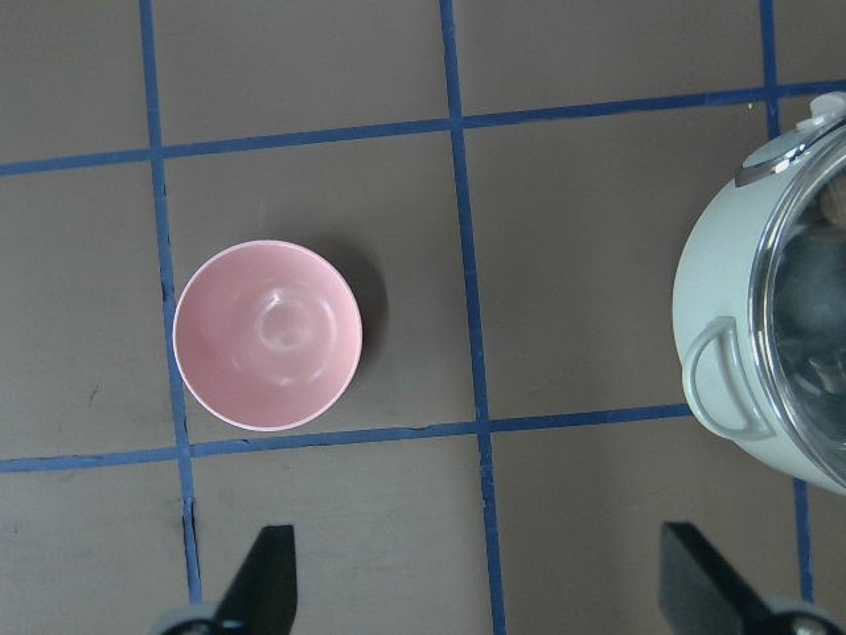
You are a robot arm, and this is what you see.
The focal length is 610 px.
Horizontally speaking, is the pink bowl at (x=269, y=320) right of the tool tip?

No.

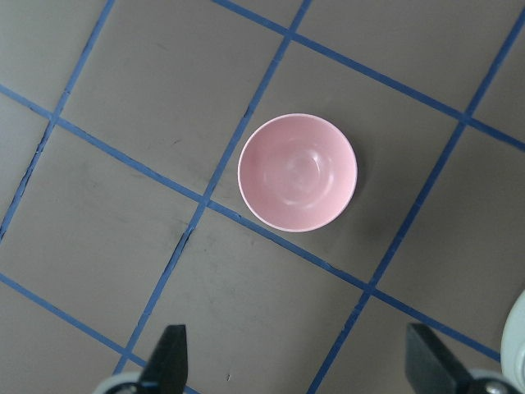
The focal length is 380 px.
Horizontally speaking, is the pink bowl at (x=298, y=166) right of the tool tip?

Yes.

